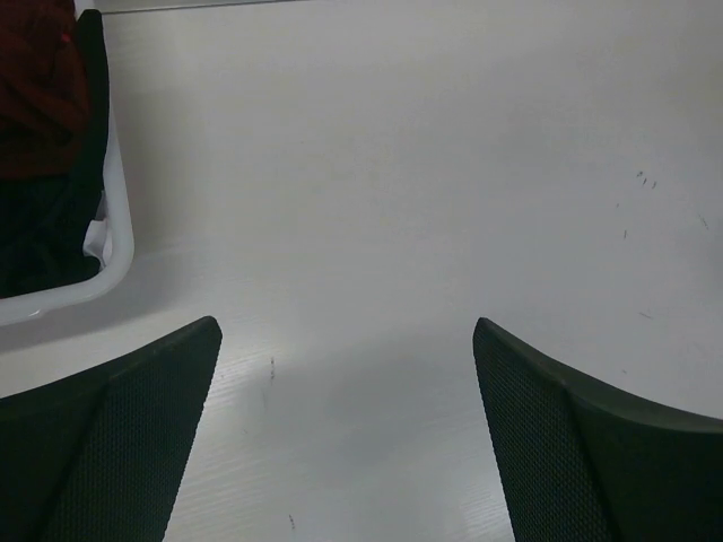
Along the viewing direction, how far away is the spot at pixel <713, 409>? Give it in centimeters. Approximately 48.6 centimeters.
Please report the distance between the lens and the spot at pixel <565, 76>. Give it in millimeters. Approximately 558 millimeters.
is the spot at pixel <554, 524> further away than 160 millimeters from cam no
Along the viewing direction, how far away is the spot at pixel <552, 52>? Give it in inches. 22.2 inches, roughly.
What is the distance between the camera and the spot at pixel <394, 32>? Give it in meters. I'd say 0.523 meters.
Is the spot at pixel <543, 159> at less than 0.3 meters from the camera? no
